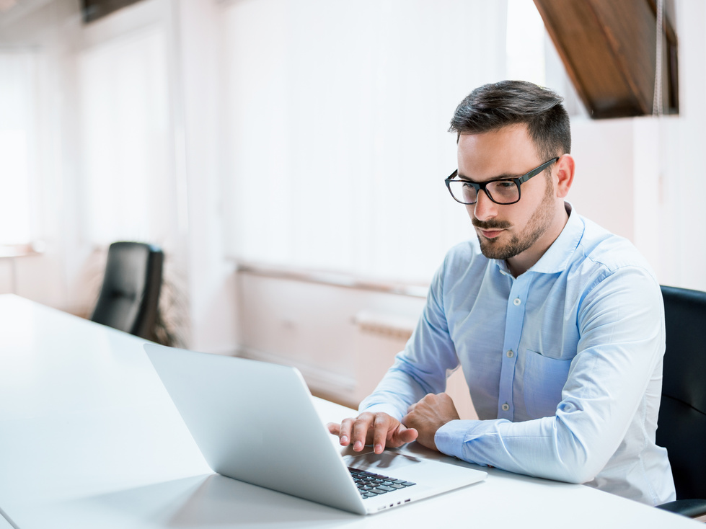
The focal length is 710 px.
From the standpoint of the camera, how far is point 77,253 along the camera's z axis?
5389 mm

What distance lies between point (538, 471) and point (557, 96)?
30.1 inches

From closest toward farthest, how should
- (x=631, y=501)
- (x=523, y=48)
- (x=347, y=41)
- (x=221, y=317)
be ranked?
(x=631, y=501) < (x=523, y=48) < (x=347, y=41) < (x=221, y=317)

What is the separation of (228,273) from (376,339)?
199 cm

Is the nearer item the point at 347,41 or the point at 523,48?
the point at 523,48

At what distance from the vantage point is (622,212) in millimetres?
2529

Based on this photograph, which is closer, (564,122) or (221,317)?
(564,122)

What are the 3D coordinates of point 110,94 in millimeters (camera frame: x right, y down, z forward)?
(-1867, -1314, 5450)

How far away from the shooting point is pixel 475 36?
121 inches

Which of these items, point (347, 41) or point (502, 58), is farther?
point (347, 41)

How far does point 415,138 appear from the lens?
11.2 ft

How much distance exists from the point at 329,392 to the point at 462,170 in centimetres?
307

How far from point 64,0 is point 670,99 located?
178 inches

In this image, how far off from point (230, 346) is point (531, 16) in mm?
3323

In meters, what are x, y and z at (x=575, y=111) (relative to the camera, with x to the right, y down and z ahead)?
(0.93, -0.64, 2.94)

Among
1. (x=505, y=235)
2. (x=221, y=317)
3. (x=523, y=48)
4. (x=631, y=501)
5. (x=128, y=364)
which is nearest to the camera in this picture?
(x=631, y=501)

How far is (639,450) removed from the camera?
1.34m

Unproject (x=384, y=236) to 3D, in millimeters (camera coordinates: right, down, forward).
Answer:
(167, -146, 3722)

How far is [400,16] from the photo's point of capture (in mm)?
3435

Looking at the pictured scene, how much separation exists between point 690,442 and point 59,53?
5.18 meters

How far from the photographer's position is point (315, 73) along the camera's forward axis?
413 centimetres

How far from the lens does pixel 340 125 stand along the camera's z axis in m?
3.99

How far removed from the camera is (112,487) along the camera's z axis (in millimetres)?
1146
